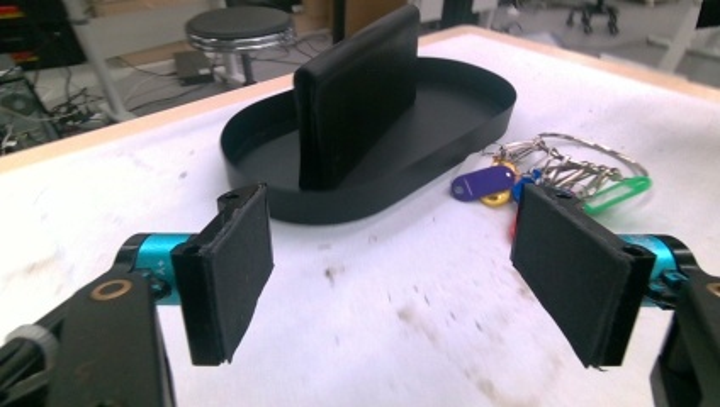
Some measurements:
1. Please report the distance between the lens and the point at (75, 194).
27.5cm
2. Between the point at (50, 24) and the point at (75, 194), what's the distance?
223.6cm
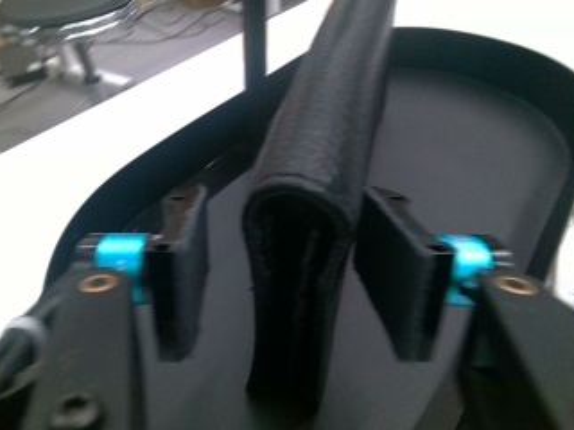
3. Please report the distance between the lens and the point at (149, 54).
182.3cm
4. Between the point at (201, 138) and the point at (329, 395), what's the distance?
13.3cm
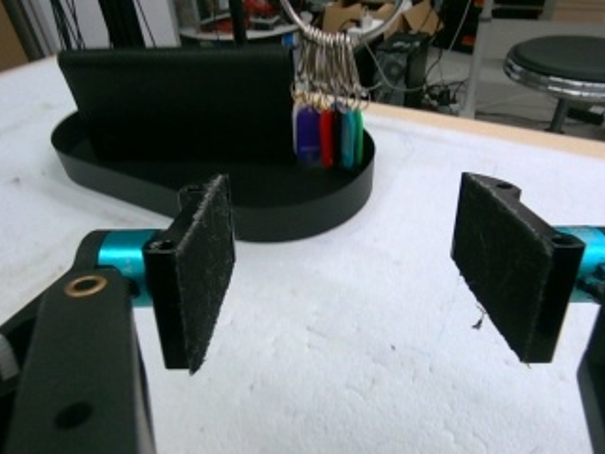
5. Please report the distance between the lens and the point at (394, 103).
171.7cm
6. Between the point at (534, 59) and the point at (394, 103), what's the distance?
85.0cm
